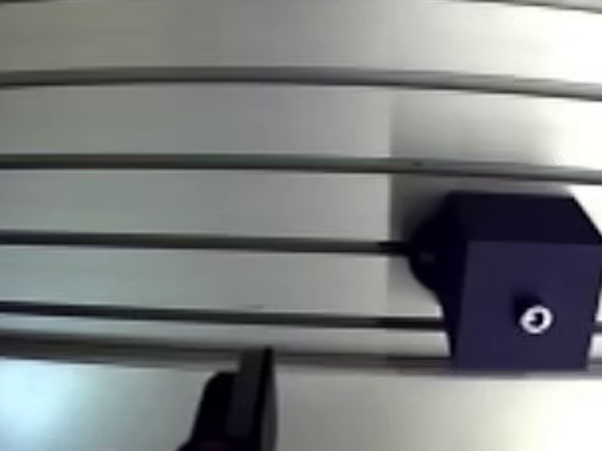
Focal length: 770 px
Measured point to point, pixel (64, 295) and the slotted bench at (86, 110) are 12.2 cm apart.
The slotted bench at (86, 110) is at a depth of 41.8 cm.
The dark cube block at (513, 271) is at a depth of 36.7 cm.
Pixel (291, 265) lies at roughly 44.9 cm from the camera.
